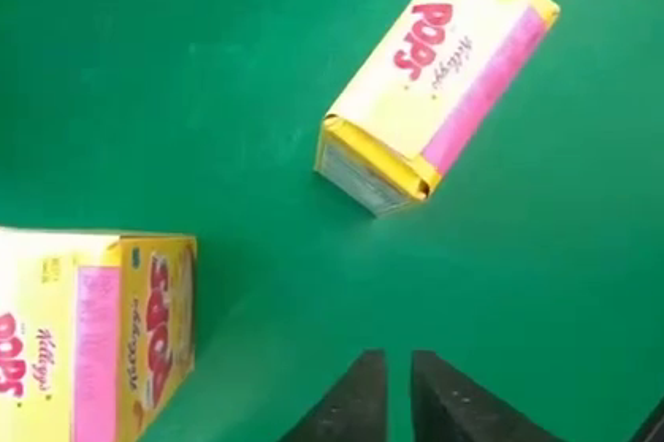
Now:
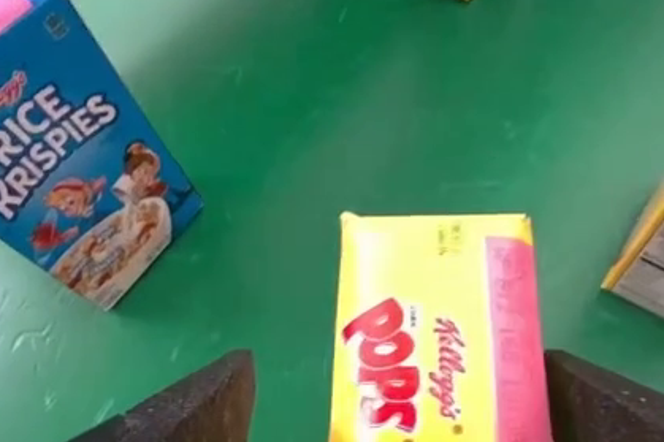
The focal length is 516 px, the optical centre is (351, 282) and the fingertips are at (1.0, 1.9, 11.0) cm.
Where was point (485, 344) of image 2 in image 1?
[70, 345]
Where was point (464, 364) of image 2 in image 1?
[54, 359]
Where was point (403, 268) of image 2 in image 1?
[17, 290]
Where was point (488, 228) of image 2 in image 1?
[82, 258]
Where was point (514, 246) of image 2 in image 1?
[99, 273]
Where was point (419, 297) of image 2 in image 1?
[27, 313]
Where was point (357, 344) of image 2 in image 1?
out of view
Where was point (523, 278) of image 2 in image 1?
[106, 295]
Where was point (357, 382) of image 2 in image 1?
out of view
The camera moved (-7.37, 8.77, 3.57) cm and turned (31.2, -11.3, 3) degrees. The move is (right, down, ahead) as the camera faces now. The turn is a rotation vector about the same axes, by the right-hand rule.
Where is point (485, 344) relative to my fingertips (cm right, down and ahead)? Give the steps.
In image 1: (70, 345)
Lens distortion: small
Corrected for the turn = (70, 345) rotated by (-31.2, 11.3, -3) degrees = (152, 680)
Disparity in y = 680 - 344 = 336 px
Pixels from centre = 680 - 282 = 398 px
Depth = (focal length * move down - pixels from centre * move ahead) / disparity = (516 * 8.77 - 398 * 3.57) / 336 = (4525.32 - 1420.86) / 336 = 3104.46 / 336 = 9.2 cm
Right of the camera = (x - centre x) * depth / focal length = (485 - 351) * 9.2 / 516 = 2.4 cm
Down from the camera = (y - centre y) * depth / focal length = (344 - 282) * 9.2 / 516 = 1.1 cm
From the fingertips = (right, down, depth) - fingertips = (2.4, 1.1, 9.2) - (1.0, 1.9, 11.0) = (1.4, -0.8, -1.8) cm
Between the fingers? maybe
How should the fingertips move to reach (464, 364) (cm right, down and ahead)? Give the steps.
In image 1: (54, 359)
Lens distortion: small
Corrected for the turn = (54, 359) rotated by (-31.2, 11.3, -3) degrees = (132, 700)
Disparity in y = 700 - 364 = 336 px
Pixels from centre = 700 - 282 = 418 px
Depth = (focal length * move down - pixels from centre * move ahead) / disparity = (516 * 8.77 - 418 * 3.57) / 336 = (4525.32 - 1492.26) / 336 = 3033.06 / 336 = 9.0 cm
Right of the camera = (x - centre x) * depth / focal length = (464 - 351) * 9.0 / 516 = 2.0 cm
Down from the camera = (y - centre y) * depth / focal length = (364 - 282) * 9.0 / 516 = 1.4 cm
From the fingertips = (right, down, depth) - fingertips = (2.0, 1.4, 9.0) - (1.0, 1.9, 11.0) = (1.0, -0.5, -2.0) cm
Between the fingers? maybe
